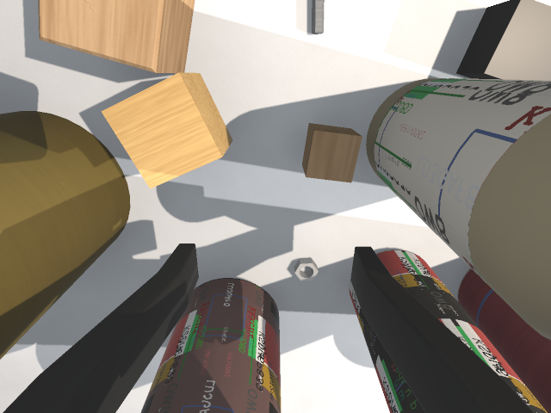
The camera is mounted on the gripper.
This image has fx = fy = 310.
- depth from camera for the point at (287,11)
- Roughly 0.143 meters.
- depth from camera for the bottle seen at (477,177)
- Roughly 0.077 meters.
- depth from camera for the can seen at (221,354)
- Roughly 0.144 meters.
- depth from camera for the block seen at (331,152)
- Roughly 0.146 meters.
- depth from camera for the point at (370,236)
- Roughly 0.190 meters.
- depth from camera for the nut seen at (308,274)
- Roughly 0.197 meters.
